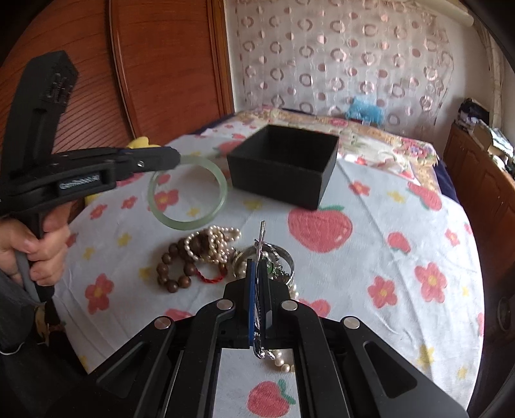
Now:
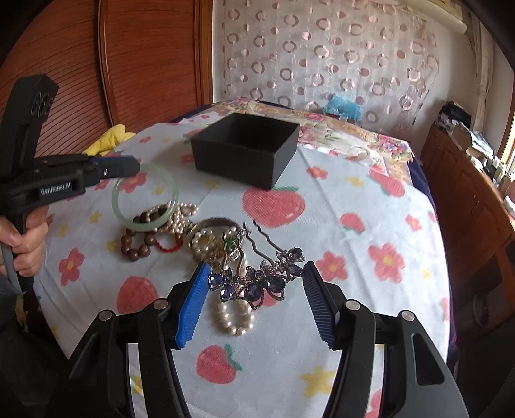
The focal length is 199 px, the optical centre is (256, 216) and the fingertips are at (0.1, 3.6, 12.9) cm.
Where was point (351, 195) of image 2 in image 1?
[395, 212]
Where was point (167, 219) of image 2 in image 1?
[209, 247]
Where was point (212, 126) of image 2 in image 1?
[248, 141]
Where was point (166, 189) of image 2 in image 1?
[202, 209]
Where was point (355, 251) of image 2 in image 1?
[403, 274]
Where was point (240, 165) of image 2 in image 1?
[284, 185]
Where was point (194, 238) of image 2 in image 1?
[240, 267]
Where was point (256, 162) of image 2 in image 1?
[302, 181]
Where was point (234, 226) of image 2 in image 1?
[282, 253]
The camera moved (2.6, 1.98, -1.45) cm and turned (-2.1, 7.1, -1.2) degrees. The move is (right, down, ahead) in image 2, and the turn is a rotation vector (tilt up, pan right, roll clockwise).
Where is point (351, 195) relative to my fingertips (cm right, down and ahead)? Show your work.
Same point in image 1: (395, 212)
Lens distortion: too large to triangulate
Depth by eye ~ 26.8 cm
Right of the camera ~ 14.1 cm
Down from the camera ~ -3.1 cm
From the fingertips = (right, down, depth) - fingertips = (14.1, -3.1, 26.8) - (0.1, 3.6, 12.9) = (14.0, -6.7, 13.9) cm
Is that point where the fingertips would close? no
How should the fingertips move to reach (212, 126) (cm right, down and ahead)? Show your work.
Same point in image 1: (248, 141)
Lens distortion: too large to triangulate
Depth by eye ~ 29.2 cm
Right of the camera ~ -7.1 cm
Down from the camera ~ -14.5 cm
From the fingertips = (right, down, depth) - fingertips = (-7.1, -14.5, 29.2) - (0.1, 3.6, 12.9) = (-7.2, -18.1, 16.3) cm
Is that point where the fingertips would close? no
